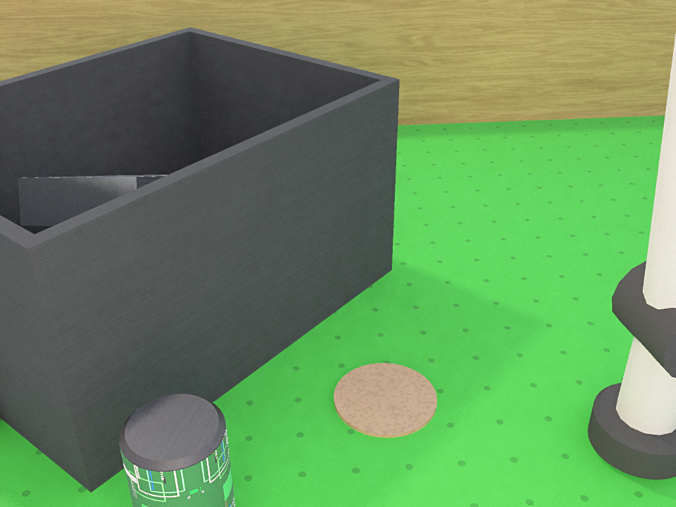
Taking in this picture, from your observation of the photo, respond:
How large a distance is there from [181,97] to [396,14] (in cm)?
38.4

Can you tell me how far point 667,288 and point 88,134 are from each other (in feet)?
1.953

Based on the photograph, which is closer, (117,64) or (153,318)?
(153,318)

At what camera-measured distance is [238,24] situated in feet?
3.604

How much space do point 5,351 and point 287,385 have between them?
0.784 ft

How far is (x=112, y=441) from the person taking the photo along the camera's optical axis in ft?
1.902

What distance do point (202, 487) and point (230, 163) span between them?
0.800 feet

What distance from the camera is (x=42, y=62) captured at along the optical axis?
110.3cm

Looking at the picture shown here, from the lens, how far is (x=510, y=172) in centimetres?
105.6

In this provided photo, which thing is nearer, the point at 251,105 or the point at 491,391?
the point at 491,391

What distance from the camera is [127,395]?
57.6 cm

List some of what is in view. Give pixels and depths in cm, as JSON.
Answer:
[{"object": "coaster", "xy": [385, 400], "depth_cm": 66.0}]

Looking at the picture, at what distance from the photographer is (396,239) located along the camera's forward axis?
0.901 metres

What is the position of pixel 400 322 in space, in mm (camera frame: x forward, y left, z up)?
(762, -63, -70)

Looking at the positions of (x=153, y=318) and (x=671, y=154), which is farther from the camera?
(x=153, y=318)

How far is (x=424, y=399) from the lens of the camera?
661mm

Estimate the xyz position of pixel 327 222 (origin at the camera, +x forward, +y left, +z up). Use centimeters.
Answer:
(71.2, 1.0, 3.0)

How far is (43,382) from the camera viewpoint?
54.5 centimetres
